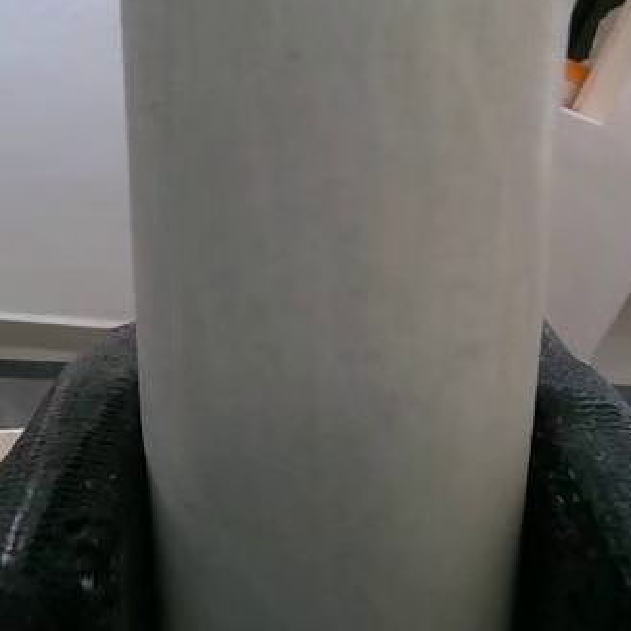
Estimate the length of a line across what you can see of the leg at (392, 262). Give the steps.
Actual span ≈ 3.3 cm
Opposite edges: (135, 262), (543, 262)
Apparent span = 543 − 135 = 408 px
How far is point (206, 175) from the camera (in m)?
0.058
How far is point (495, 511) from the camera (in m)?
0.063
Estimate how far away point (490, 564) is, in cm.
6.4
